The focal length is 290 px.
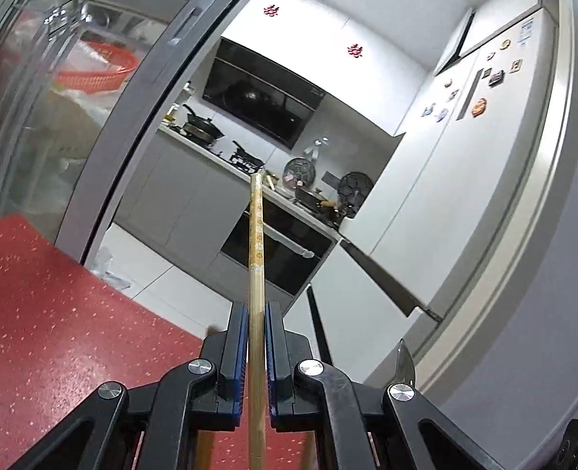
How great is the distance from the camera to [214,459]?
0.855 feet

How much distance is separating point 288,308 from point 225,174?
988mm

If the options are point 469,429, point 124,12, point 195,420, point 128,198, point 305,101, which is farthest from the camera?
point 305,101

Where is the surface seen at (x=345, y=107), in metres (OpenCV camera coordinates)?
(0.489, -1.046, 2.232)

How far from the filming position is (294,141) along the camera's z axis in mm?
2290

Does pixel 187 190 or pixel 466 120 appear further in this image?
pixel 187 190

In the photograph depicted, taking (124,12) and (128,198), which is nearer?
(124,12)

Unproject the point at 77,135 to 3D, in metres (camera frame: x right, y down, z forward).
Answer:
(-0.464, -0.225, 0.494)

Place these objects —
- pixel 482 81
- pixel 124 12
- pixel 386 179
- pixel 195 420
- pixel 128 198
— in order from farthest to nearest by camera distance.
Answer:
pixel 128 198, pixel 386 179, pixel 482 81, pixel 124 12, pixel 195 420

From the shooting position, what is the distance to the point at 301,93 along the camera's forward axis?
2.00m

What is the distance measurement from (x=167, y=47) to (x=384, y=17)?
1960mm

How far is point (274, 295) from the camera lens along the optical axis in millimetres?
1964

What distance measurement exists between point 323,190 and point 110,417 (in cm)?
237.1

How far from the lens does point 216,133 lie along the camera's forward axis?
6.569 feet

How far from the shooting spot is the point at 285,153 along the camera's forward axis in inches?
90.98

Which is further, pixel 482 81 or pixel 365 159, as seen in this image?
pixel 365 159

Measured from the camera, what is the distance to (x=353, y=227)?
53.30 inches

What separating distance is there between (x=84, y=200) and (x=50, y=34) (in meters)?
0.42

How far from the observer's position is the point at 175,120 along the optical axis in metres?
2.12

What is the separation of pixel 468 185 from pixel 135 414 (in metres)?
0.77

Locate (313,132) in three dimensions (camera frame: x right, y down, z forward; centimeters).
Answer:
(21.4, -83.8, 229.2)

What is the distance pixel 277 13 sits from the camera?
5.717 ft

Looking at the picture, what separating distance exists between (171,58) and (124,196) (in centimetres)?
175.8
